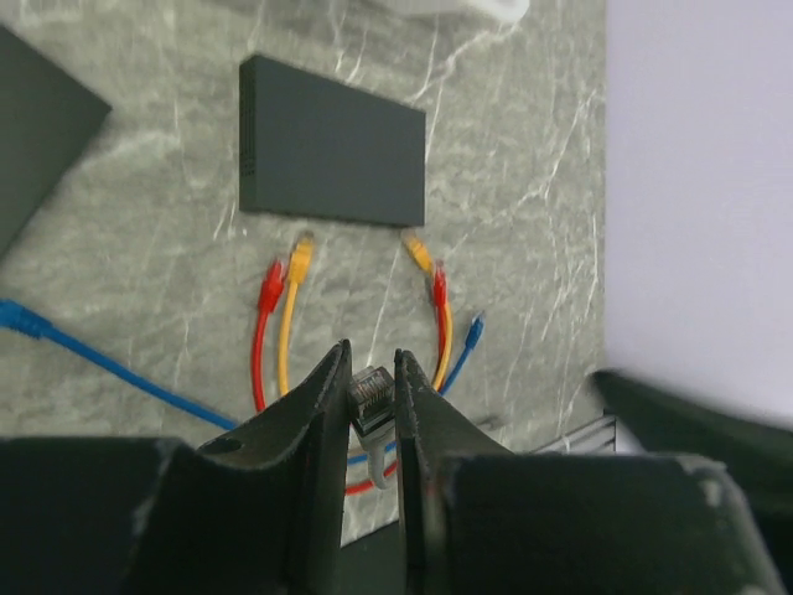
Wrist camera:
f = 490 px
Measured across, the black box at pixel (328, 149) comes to 98 mm.
